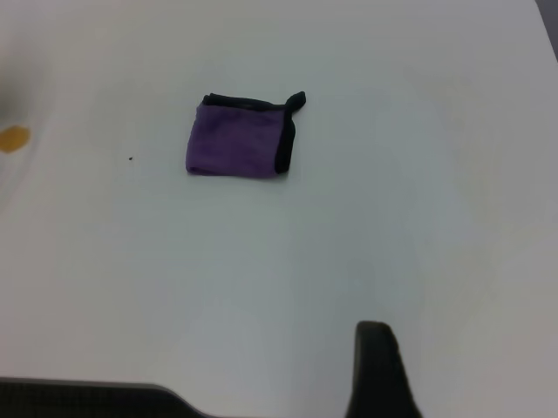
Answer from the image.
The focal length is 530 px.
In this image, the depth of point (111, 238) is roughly 53.2 cm.
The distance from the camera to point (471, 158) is 56.2 cm.
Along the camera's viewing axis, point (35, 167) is 57.8 cm out.
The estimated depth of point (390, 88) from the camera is 61.9 cm.
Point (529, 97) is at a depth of 60.5 cm.
